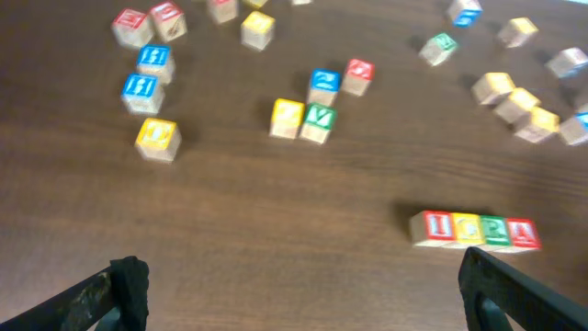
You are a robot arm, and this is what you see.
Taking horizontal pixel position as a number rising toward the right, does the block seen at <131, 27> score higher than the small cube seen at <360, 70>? no
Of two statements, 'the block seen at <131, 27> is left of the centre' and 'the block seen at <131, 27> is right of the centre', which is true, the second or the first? the first
